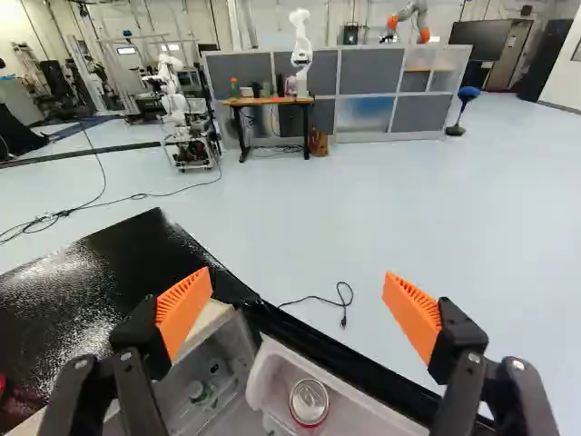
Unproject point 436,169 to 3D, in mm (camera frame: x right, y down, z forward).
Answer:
(1664, -718, 2623)

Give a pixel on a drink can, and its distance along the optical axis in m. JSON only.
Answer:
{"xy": [310, 401], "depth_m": 0.296}

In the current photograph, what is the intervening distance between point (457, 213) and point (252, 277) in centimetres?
179.4

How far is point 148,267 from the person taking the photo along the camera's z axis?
402 mm

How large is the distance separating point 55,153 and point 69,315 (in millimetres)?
4904

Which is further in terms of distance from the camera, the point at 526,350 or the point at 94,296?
the point at 526,350

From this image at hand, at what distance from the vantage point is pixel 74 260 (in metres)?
0.424

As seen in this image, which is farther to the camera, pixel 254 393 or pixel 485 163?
pixel 485 163

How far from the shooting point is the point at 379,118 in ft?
10.751

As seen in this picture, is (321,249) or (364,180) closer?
(321,249)

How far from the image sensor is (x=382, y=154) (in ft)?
9.975

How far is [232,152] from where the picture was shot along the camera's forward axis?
3267 mm

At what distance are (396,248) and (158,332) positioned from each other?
1.639 m

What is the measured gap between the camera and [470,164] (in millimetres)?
2701

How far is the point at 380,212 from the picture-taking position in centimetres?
191.3

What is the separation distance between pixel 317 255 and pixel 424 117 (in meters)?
3.116

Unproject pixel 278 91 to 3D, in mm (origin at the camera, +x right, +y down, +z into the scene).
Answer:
(-275, -1812, 2855)

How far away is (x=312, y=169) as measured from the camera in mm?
2687
